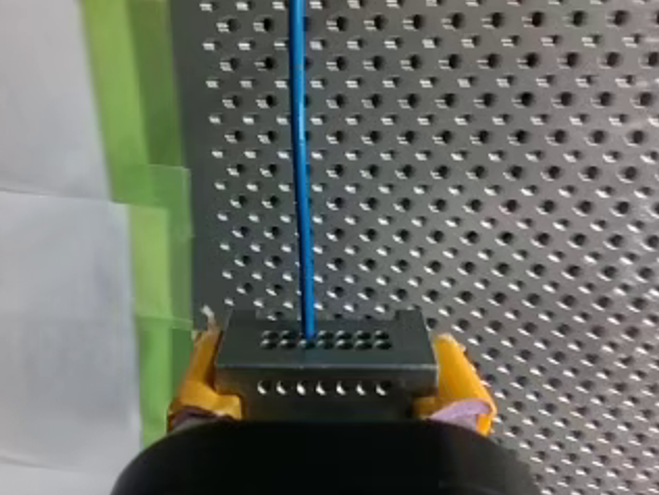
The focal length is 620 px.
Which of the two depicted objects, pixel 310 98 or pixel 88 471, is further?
pixel 88 471

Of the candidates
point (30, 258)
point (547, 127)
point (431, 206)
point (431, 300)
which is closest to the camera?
point (547, 127)

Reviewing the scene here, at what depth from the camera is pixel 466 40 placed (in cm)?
33.2

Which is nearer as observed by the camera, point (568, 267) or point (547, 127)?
point (547, 127)

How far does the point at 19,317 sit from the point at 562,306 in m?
0.370

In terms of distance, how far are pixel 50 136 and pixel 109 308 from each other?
12.1cm

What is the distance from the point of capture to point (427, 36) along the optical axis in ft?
1.093

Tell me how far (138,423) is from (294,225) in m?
0.206

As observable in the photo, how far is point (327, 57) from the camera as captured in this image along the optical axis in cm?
34.3

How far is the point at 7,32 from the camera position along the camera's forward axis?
36.1 centimetres

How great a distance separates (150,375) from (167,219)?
0.123 m

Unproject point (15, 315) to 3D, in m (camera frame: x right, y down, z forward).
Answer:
(-0.226, 0.049, 0.446)

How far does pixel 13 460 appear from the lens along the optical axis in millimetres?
507

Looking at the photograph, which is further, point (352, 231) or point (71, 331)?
point (71, 331)

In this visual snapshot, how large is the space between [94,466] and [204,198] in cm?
25.6

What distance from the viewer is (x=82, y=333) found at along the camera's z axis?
441mm

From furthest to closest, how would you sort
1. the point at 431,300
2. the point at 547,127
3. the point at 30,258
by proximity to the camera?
1. the point at 30,258
2. the point at 431,300
3. the point at 547,127

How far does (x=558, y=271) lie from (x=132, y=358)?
0.957 feet

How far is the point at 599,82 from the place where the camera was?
0.332m

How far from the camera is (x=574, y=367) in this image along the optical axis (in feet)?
1.309

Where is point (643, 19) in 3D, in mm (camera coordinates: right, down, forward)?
(155, -113, 318)

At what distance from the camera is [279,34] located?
0.342 meters

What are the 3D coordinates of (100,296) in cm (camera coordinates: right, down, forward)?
(-15.6, 3.3, 42.5)
